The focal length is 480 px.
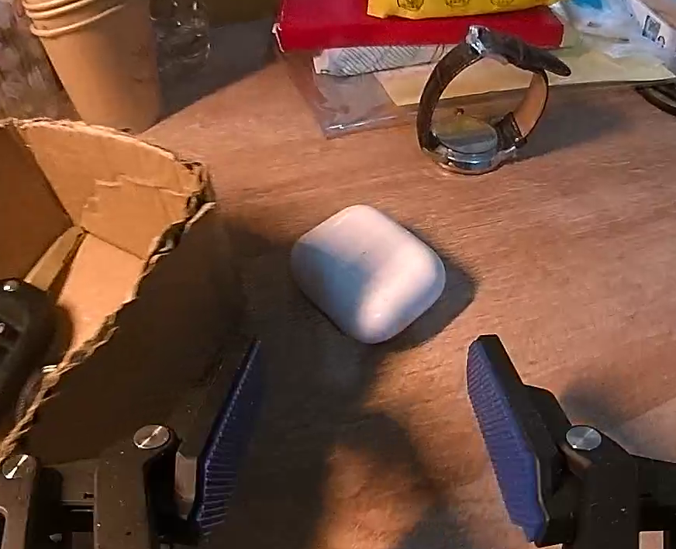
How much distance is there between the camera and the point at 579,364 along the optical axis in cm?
15.9

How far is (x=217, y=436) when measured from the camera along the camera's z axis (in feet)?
0.273

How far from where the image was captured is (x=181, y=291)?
5.08 inches

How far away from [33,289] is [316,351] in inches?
4.62

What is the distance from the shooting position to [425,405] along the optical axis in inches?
6.18

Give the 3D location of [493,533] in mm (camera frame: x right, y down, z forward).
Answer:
(47, 82, 129)

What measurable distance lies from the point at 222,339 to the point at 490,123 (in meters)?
0.171

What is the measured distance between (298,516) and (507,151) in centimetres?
18.5

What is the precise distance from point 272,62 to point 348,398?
0.764 feet

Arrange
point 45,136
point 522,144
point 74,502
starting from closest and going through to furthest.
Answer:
point 74,502, point 45,136, point 522,144

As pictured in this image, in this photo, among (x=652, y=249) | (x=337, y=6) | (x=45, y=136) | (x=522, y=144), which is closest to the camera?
(x=45, y=136)

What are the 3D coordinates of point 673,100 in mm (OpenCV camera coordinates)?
(225, -111, 247)

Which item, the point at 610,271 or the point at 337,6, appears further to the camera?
the point at 337,6

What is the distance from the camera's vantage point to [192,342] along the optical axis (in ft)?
0.482

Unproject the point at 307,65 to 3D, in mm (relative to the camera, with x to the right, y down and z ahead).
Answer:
(-20, -130, 279)

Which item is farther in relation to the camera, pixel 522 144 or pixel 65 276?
pixel 522 144

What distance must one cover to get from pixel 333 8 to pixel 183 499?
276mm

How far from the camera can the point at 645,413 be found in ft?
0.470

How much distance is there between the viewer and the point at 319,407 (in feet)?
0.522

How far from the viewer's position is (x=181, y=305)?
5.19 inches

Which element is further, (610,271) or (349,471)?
(610,271)

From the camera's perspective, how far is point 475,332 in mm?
172

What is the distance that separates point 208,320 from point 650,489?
13.3 centimetres
